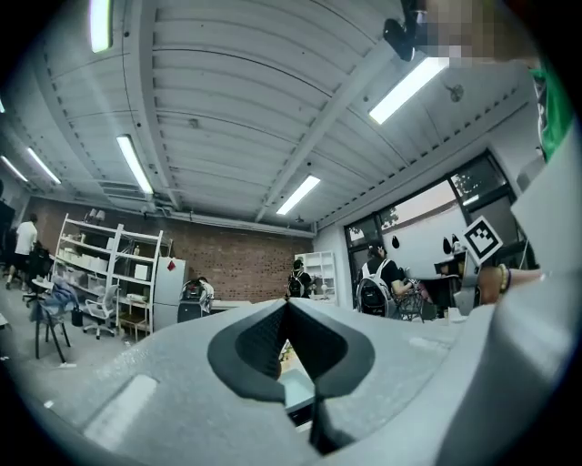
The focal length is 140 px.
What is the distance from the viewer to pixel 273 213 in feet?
11.745

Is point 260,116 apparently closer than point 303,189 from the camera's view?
Yes

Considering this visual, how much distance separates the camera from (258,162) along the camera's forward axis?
1.978 metres

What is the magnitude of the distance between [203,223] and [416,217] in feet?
15.125

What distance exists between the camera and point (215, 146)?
1.625 metres

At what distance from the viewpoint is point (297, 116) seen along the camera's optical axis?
1323mm

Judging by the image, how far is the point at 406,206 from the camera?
7.575 ft

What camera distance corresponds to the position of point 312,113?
1288 millimetres

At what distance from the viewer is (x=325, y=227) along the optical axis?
160.08 inches

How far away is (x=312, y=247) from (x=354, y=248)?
1.448 meters

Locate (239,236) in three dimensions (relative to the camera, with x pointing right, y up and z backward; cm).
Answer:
(-128.3, -15.2, -345.8)

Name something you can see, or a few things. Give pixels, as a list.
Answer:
- pan [296,386]

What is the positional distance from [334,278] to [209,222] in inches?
128.99

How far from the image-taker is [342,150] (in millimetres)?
1787

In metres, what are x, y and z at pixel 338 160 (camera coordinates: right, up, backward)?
(0.788, 1.106, -1.974)

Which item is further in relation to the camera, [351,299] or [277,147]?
[351,299]

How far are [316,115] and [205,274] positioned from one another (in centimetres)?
355.7

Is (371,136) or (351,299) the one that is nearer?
(371,136)
